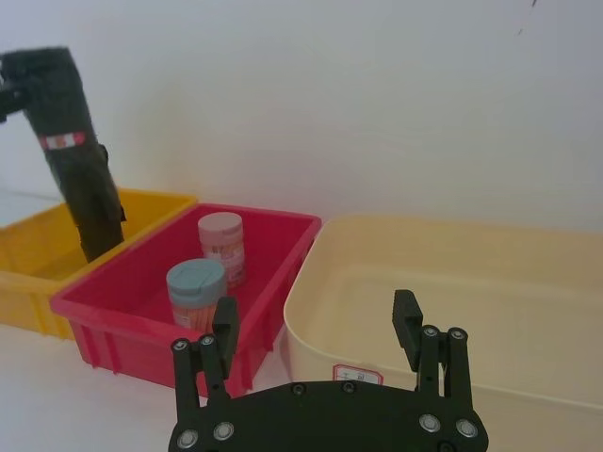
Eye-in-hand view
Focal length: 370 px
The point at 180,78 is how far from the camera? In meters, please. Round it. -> 0.51
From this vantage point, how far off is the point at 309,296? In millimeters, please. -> 362
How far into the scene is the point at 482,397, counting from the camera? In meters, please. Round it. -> 0.21
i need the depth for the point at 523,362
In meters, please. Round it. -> 0.34
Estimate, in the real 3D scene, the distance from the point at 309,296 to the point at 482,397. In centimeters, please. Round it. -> 18
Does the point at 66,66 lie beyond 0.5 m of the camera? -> No.
